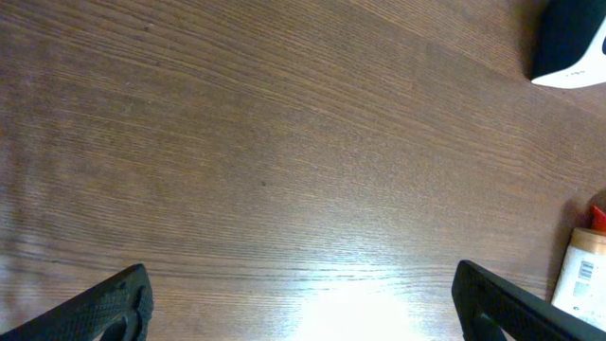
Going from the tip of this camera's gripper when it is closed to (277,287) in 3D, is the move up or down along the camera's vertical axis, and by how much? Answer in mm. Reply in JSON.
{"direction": "down", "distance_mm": 78}

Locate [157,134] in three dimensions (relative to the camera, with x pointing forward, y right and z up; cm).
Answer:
(23.9, -11.4, 2.9)

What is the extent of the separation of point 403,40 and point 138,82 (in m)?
0.242

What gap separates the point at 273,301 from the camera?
0.973 ft

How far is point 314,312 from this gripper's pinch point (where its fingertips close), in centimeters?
24.7

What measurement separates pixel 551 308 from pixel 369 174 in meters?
0.245

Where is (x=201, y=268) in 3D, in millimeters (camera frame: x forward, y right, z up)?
(267, -90, -85)

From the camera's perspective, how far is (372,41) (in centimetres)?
29.0

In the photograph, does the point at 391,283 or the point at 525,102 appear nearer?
the point at 391,283

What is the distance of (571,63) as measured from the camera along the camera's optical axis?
0.323m

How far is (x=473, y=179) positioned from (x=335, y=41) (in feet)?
0.762

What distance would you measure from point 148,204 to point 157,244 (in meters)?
0.035

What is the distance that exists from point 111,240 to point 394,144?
26.9cm

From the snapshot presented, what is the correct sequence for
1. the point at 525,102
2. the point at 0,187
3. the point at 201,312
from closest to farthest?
the point at 0,187
the point at 201,312
the point at 525,102

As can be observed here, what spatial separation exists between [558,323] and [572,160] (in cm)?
48.7

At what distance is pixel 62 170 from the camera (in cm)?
22.1

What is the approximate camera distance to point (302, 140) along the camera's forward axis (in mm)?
281

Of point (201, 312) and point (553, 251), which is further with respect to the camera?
point (553, 251)

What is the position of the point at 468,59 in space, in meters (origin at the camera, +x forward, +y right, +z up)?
(0.333, 0.179, 0.122)

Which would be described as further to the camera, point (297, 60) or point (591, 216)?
point (591, 216)

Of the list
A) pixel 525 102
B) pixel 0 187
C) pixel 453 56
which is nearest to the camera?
pixel 0 187

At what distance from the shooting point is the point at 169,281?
26.0cm

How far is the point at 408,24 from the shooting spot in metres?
0.301

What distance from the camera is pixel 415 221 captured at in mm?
343

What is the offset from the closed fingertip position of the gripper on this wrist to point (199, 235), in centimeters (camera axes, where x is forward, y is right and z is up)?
(16.7, -8.9, -2.1)

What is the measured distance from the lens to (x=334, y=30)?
0.904 ft

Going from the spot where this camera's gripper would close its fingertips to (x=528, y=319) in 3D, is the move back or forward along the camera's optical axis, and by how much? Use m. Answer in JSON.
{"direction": "back", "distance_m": 0.030}
